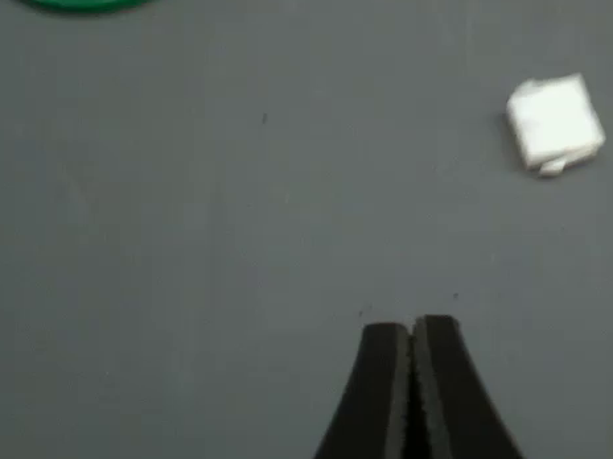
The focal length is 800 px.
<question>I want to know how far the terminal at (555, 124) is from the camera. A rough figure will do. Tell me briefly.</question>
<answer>Along the camera's viewing axis, the terminal at (555, 124) is 26 centimetres out.</answer>
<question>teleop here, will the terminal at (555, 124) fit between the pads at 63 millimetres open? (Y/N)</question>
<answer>Y.</answer>
